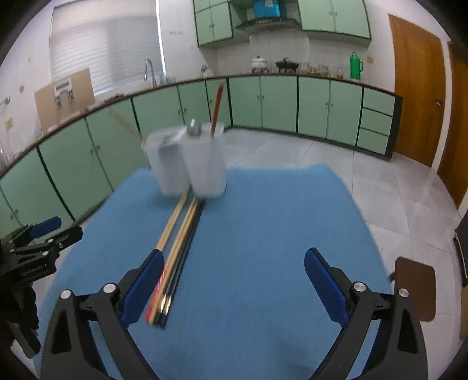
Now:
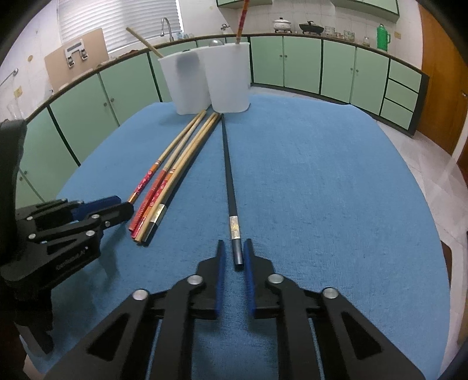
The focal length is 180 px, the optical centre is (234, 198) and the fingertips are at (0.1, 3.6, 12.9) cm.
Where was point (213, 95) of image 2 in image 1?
[193, 180]
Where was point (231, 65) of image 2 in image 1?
[207, 156]
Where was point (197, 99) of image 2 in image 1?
[179, 182]
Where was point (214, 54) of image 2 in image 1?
[192, 148]
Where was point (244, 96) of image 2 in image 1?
[220, 178]
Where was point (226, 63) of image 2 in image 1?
[203, 155]
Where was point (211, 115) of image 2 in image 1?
[192, 201]
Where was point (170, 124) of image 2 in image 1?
[157, 207]
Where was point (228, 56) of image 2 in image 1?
[205, 149]
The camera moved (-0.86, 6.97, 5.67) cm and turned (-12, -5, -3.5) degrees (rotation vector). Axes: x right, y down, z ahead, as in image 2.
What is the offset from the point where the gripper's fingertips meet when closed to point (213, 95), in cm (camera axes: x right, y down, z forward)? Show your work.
Same point in image 1: (193, 180)
Lens distortion: too large to triangulate
Depth by eye ≈ 26.9 cm
Right of the camera ≈ -3.4 cm
Down from the camera ≈ -17.7 cm
From the fingertips = (right, down, depth) - fingertips = (-3.4, -17.7, 26.9) - (0.1, 3.6, 12.9) = (-3.5, -21.3, 14.0) cm
If I closed now, would that point be between the fingertips? no
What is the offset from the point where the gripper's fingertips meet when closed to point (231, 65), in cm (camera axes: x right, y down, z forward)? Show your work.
Same point in image 1: (207, 156)
Lens distortion: too large to triangulate
Depth by eye ≈ 21.4 cm
Right of the camera ≈ -0.4 cm
Down from the camera ≈ -19.8 cm
From the fingertips = (right, down, depth) - fingertips = (-0.4, -19.8, 21.4) - (0.1, 3.6, 12.9) = (-0.5, -23.4, 8.5) cm
If I closed now, would that point be between the fingertips? no
